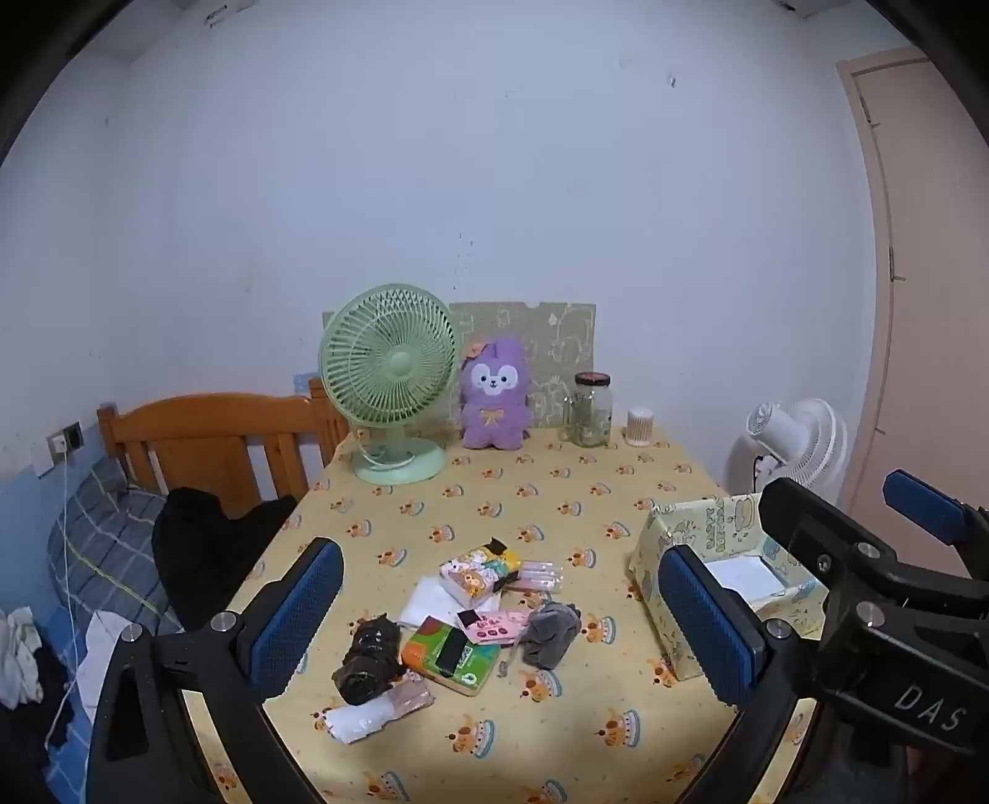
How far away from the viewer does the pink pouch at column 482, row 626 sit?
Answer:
30.9 cm
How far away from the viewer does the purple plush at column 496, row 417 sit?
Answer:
72.7 cm
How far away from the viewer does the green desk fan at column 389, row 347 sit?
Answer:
50.9 cm
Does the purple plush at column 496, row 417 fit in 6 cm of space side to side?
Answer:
no
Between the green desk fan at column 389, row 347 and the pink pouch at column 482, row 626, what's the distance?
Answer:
38.0 cm
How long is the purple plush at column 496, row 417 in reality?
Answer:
22.0 cm
